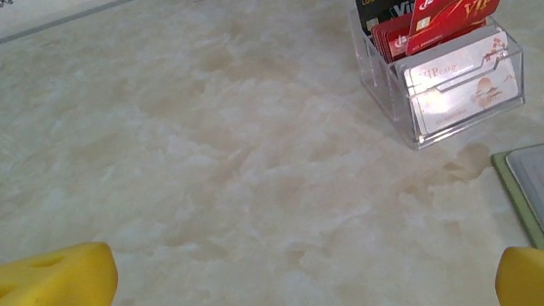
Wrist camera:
Euclidean distance, fingertips → the card holder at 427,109?
1: 0.120 m 2: 0.228 m
2
In the gripper frame, where vertically is the red credit card at 441,14 compared with the gripper's line of pointing?
1: up 0.024 m 2: down 0.024 m
1
I'd like the distance from the camera to the red credit card at 441,14.
1: 1.396 m 2: 0.459 m 3: 0.801 m 4: 0.263 m
4
